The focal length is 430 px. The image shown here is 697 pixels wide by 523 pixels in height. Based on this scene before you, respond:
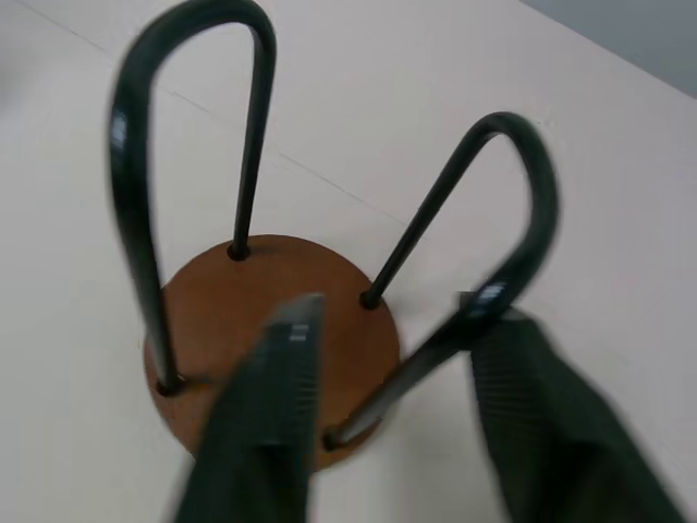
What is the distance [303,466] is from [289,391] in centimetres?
1.2

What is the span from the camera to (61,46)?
245 millimetres

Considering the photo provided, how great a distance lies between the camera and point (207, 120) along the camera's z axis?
0.803 feet

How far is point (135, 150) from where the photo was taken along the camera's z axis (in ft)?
0.23

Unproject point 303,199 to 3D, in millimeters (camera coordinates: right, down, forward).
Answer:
(-21, -33, 234)

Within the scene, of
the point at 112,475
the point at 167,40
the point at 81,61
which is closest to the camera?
the point at 167,40

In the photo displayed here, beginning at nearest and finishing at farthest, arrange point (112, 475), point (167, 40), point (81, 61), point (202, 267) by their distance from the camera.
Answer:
1. point (167, 40)
2. point (112, 475)
3. point (202, 267)
4. point (81, 61)

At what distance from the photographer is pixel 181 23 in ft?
0.25

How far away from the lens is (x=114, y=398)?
0.15m

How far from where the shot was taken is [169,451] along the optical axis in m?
0.15

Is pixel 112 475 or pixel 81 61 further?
pixel 81 61

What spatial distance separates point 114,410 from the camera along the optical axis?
15.3 centimetres

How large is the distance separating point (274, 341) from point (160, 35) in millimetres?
58

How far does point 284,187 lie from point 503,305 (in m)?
0.18

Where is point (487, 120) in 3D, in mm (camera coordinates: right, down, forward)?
(36, -35, 106)

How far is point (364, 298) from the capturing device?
20.5 cm

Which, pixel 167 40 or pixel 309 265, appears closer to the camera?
pixel 167 40

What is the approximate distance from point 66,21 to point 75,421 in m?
0.24

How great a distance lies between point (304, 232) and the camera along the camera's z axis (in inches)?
8.71

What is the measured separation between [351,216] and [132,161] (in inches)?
6.78

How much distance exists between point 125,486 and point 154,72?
0.13 m

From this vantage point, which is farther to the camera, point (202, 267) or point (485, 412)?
point (202, 267)

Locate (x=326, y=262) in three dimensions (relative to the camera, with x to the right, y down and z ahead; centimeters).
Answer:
(-0.8, 0.0, 21.2)
